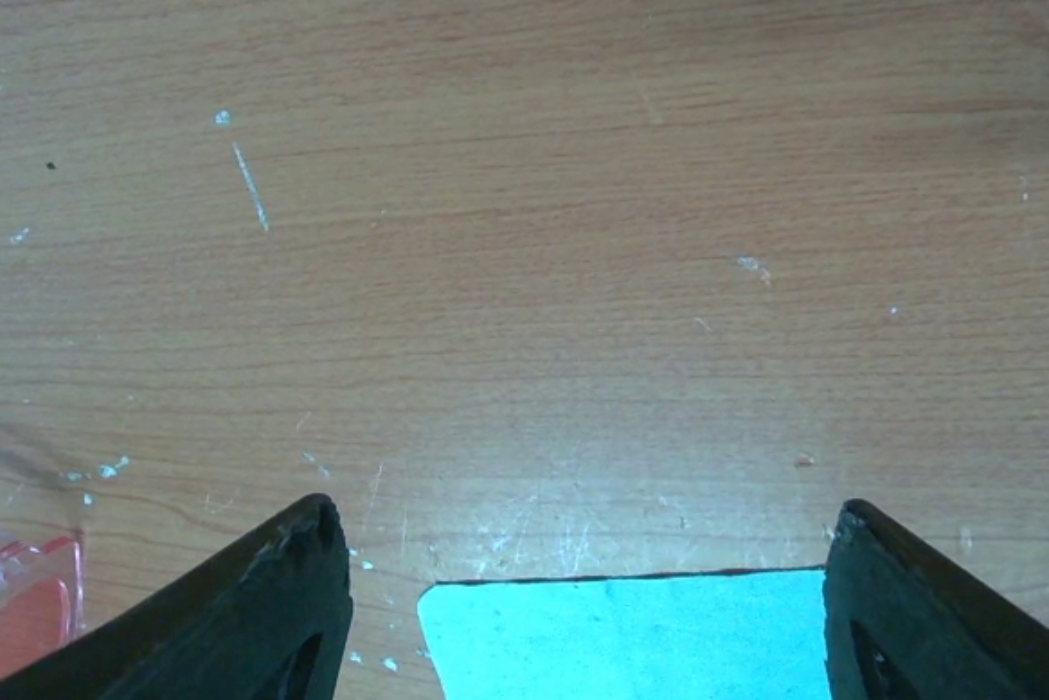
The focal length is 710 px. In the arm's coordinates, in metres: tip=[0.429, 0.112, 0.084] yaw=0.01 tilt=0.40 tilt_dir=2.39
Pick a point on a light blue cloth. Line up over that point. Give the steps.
Light blue cloth: at (713, 645)
Going straight down, the gripper lands at: (680, 359)
Offset right in the picture ≈ 0.010 m
Offset up in the picture ≈ -0.076 m
Picture right, in the arm's axes = (cos(yaw), sin(yaw)) = (cos(0.01), sin(0.01)) = (1.000, 0.010)
Picture up, in the arm's axes = (-sin(yaw), cos(yaw)) = (-0.010, 1.000)
Move = offset right · picture right + offset up · picture up = 0.010 · (1.000, 0.010) + (-0.076) · (-0.010, 1.000) = (0.011, -0.076) m
New position = tip + move = (0.429, 0.112) + (0.011, -0.076) = (0.440, 0.036) m
Distance to move = √(0.011² + (-0.076)²) = 0.077 m
Lined up to begin with (within 0.02 m)? 0.077 ≥ 0.02, so no
